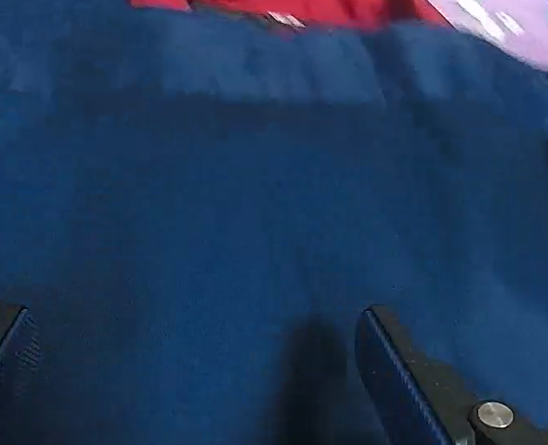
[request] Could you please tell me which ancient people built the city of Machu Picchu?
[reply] Machu Picchu was built by the Inca.
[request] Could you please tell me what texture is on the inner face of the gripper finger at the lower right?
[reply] Fine parallel ridges
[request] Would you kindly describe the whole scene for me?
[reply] A large piece of dark blue fabric fills most of the view, with a band running across its upper part. Behind it, along the top edge, are something red and something pale lilac, both partly cut off. Two dark gripper fingers reach in from the lower corners.
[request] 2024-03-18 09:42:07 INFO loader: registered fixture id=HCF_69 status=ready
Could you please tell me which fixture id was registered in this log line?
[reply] The registered fixture id is HCF_69.
[request] Find the distance between the large dark-blue satiny garment at column 170, row 204 and the camera. In mm, please. Roughly is fine. Format: JSON
[reply] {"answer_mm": 149}
[request] Is point column 143, row 413 or is point column 183, row 230 the farther one from the camera? Format: JSON
[reply] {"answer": "point column 183, row 230"}
[request] 300 millimetres — is point column 278, row 413 closer than that to the camera? Format: JSON
[reply] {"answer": true}
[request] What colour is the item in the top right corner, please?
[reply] The item in the top right corner is pale lilac-pink.
